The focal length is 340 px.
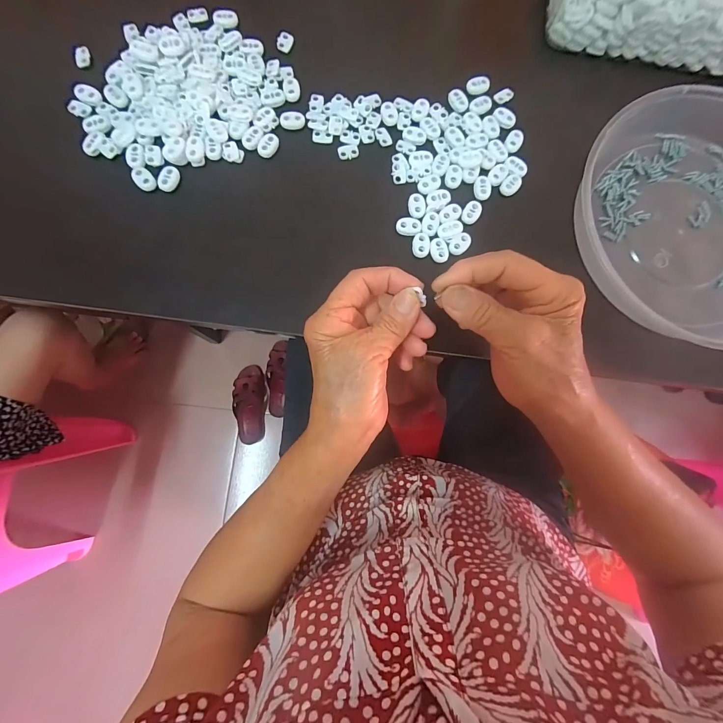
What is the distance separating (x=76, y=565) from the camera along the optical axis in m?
1.336

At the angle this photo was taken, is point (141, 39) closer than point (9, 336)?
Yes

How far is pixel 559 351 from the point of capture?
200 millimetres

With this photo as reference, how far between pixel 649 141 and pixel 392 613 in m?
0.479

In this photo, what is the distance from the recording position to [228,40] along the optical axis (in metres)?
0.319

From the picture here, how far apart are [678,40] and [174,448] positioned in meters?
1.229

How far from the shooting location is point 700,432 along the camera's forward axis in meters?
1.150

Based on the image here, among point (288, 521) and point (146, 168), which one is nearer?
point (288, 521)

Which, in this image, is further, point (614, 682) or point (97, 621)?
point (97, 621)

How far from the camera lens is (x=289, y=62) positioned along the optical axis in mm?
324

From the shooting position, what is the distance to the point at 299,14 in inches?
13.01

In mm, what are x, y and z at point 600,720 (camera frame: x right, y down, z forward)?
(115, 172, 162)

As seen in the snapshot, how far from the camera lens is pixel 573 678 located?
0.180 metres

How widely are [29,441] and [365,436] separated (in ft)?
2.594

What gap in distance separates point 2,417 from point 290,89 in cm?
71.5

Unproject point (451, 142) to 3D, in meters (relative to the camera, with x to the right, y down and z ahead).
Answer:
(0.085, -0.206, 0.319)

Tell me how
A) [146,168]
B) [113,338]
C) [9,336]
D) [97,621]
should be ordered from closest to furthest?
[146,168]
[9,336]
[113,338]
[97,621]

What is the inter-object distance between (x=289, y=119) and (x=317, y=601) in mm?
396

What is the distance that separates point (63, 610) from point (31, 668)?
17.2cm

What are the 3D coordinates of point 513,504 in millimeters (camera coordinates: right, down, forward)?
(155, 147, 348)

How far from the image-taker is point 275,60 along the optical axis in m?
0.321

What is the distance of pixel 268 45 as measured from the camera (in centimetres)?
32.3

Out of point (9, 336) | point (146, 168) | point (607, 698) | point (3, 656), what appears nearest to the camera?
point (607, 698)
